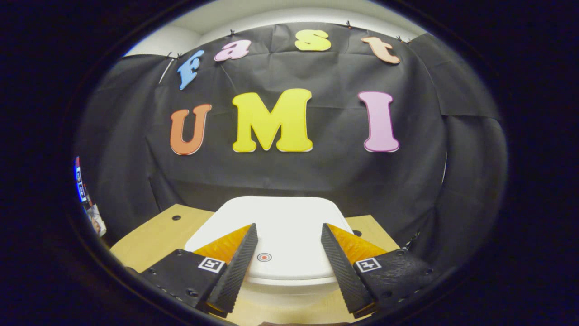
Say which is nearer to the lens: the spot at (240, 239) or the spot at (311, 126).

the spot at (240, 239)

Say which is nearer to the lens: the spot at (172, 200) or the spot at (393, 236).

the spot at (393, 236)

Say which is nearer to the lens: the spot at (207, 191) or the spot at (352, 80).

the spot at (352, 80)

What's the depth to the spot at (282, 148)? (in centimetres)

58.9 centimetres

Distance between the spot at (311, 126) and the spot at (352, 80) please
(in centimetres)

32.5 centimetres

how far the spot at (172, 200) from the spot at (207, 191)
(in centimetres)

38.3 centimetres

How far is the spot at (282, 148) to the spot at (240, 239)? (in centimetres)

50.3 centimetres

